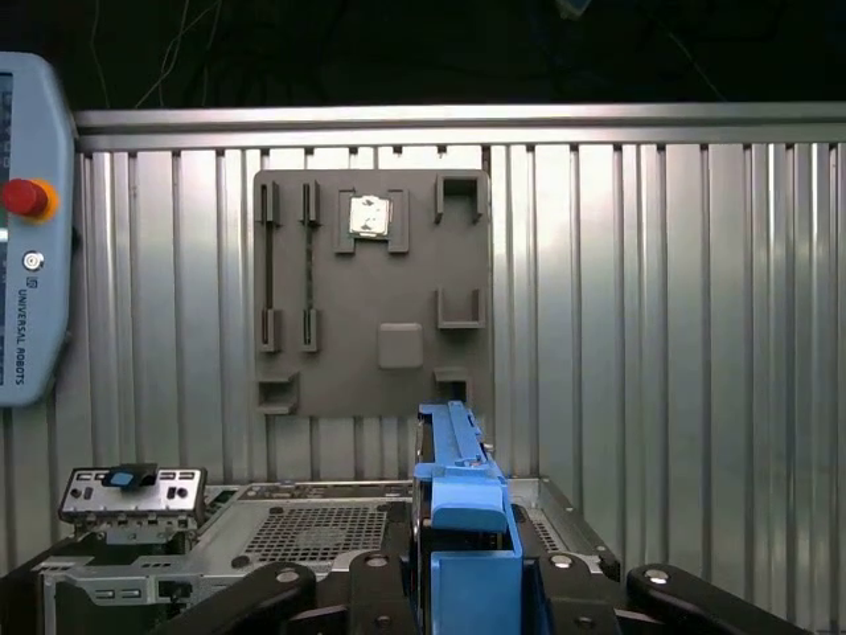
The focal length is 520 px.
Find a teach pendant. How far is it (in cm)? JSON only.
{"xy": [27, 224], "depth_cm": 42.8}
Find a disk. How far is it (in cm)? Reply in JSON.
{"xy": [455, 483], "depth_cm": 13.6}
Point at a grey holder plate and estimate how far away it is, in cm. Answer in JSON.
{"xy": [370, 291], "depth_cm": 46.1}
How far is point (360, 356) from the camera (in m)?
0.464
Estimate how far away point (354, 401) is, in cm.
46.5
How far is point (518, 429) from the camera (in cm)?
47.4
